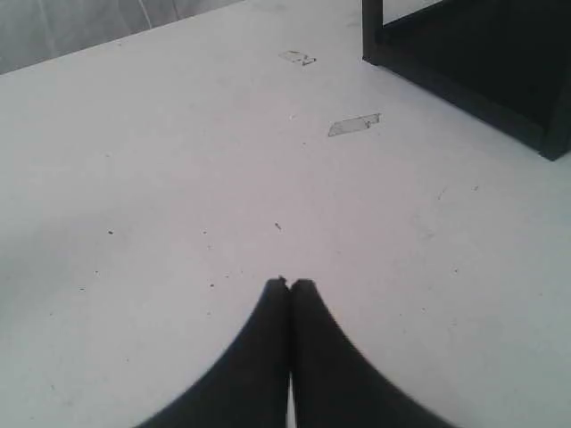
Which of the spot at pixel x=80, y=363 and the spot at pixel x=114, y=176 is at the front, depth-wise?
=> The spot at pixel x=80, y=363 is closer.
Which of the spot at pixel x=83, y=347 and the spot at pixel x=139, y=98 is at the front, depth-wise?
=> The spot at pixel x=83, y=347 is closer.
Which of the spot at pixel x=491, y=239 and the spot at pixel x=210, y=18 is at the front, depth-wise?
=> The spot at pixel x=491, y=239 is closer.
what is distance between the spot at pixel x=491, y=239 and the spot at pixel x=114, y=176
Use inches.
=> I get 12.3 in.
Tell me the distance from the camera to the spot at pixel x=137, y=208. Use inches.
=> It's roughly 14.3 in from the lens.
